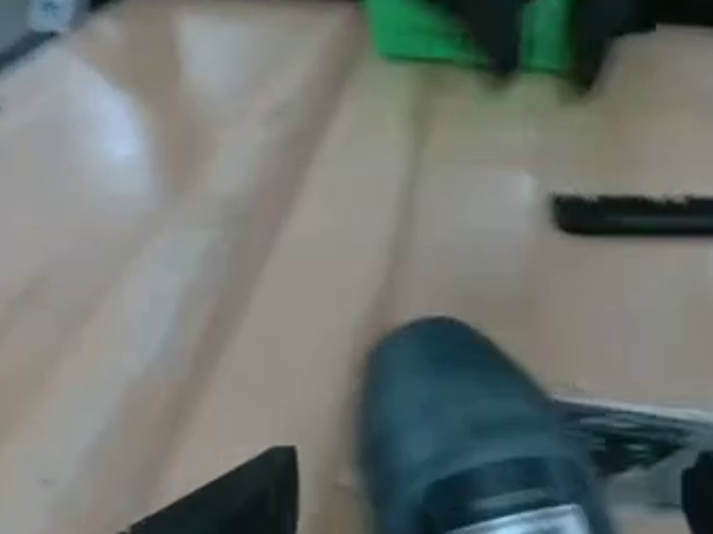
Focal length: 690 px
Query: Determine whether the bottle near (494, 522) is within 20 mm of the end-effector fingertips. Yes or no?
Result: Yes
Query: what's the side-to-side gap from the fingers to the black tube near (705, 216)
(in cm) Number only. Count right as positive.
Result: 9.9
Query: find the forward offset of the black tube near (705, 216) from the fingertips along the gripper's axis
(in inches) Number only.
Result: 7.0
